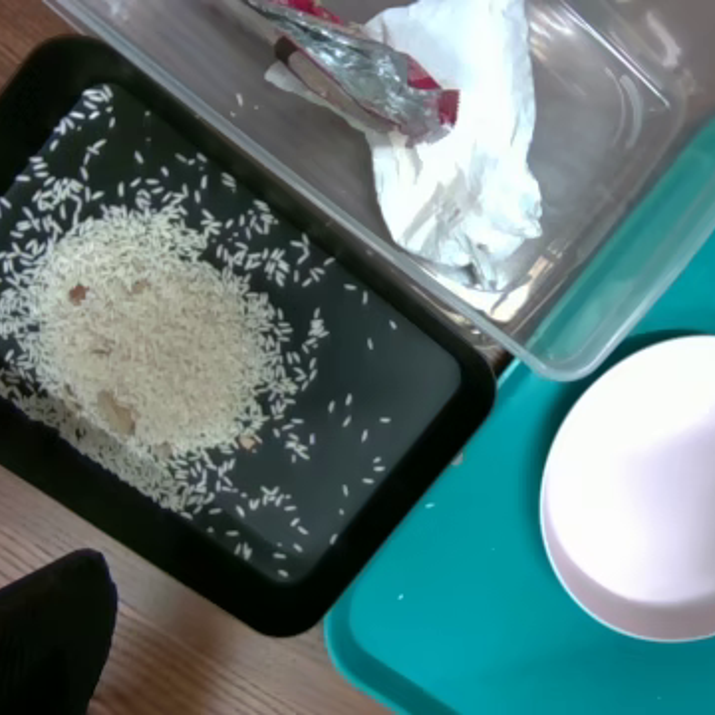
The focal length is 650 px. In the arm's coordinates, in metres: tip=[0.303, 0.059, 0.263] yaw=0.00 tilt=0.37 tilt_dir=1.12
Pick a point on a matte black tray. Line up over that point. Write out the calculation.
Matte black tray: pixel (426, 366)
Going straight down, the gripper lands at: (345, 359)
Offset right in the image: about 0.045 m
Offset up in the image: about -0.005 m
Image right, in the arm's axes = (cos(yaw), sin(yaw)) = (cos(0.00), sin(0.00)) = (1.000, 0.000)
Image up, in the arm's axes = (-sin(yaw), cos(yaw)) = (0.000, 1.000)
Move = offset right * image right + offset up * image up = 0.045 * (1.000, 0.000) + (-0.005) * (0.000, 1.000) = (0.045, -0.005) m
Goal = tip + move = (0.303, 0.059) + (0.045, -0.005) = (0.348, 0.054) m
Distance to move = sqrt(0.045^2 + (-0.005)^2) = 0.045 m
Lined up before the move (within 0.02 m)? 0.045 >= 0.02, so no
